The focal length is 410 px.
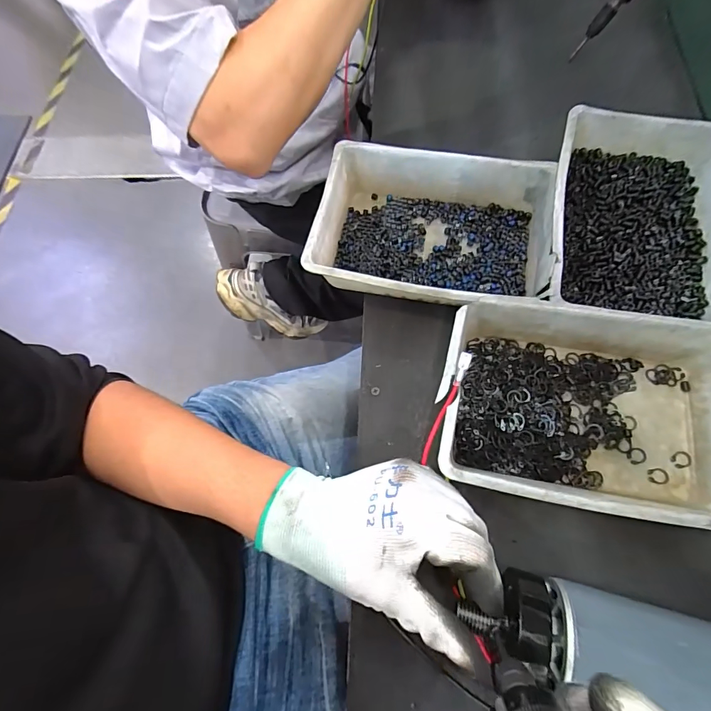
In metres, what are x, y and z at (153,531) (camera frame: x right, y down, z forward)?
(-0.157, 0.137, 0.319)

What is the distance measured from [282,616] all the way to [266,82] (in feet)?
1.56

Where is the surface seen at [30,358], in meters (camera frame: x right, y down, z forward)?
(-0.237, 0.003, 0.299)

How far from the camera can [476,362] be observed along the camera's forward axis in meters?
0.35

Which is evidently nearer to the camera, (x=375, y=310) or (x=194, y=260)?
(x=375, y=310)

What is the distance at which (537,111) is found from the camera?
0.46 meters

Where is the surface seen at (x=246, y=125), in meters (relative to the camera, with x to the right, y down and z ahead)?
(-0.093, -0.194, 0.347)

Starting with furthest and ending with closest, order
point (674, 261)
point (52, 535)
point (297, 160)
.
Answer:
point (297, 160)
point (674, 261)
point (52, 535)

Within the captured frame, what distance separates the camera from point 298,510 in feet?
0.92

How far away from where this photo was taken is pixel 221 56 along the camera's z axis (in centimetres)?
32.6

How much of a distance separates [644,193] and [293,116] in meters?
0.33

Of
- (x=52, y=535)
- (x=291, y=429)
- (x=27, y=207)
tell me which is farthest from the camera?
(x=27, y=207)

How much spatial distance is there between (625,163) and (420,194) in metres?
0.19

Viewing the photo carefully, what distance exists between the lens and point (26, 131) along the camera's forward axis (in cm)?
161.1

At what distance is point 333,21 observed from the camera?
0.32 metres

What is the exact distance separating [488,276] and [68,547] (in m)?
0.38

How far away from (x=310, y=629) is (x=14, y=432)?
1.028 ft

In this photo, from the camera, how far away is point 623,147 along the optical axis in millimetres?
390

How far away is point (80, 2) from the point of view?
1.027 feet

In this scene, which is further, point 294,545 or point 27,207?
point 27,207

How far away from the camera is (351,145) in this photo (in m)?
0.38

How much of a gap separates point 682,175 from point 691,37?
0.25 m

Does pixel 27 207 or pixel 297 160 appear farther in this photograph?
pixel 27 207
